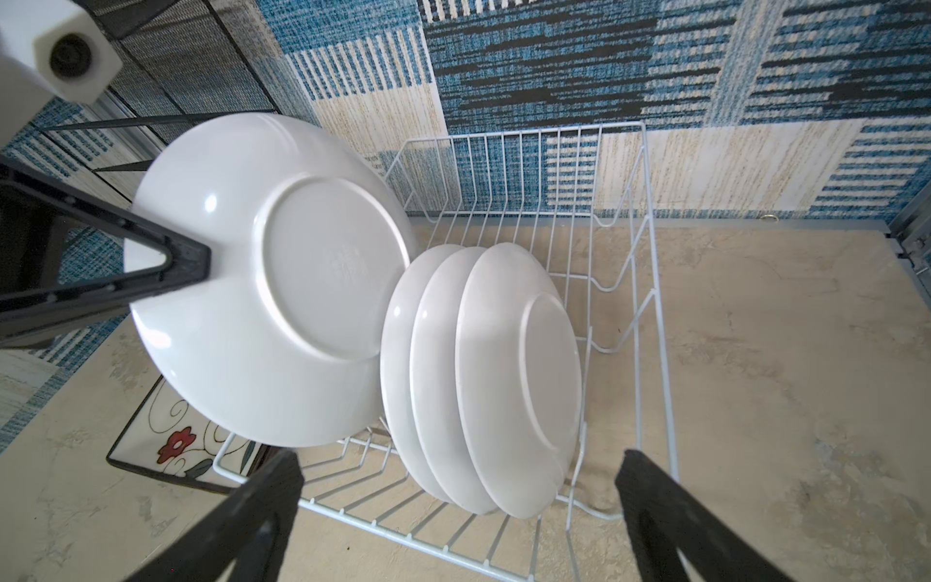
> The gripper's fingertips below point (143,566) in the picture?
No.
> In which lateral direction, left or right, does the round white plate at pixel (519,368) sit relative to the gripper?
Right.
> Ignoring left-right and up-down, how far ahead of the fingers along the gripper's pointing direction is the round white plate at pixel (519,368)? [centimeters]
Roughly 11.3cm.
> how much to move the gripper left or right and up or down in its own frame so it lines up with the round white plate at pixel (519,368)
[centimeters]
3.8cm right; 5.6cm down.
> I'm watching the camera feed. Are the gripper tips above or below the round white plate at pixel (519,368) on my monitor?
Below.
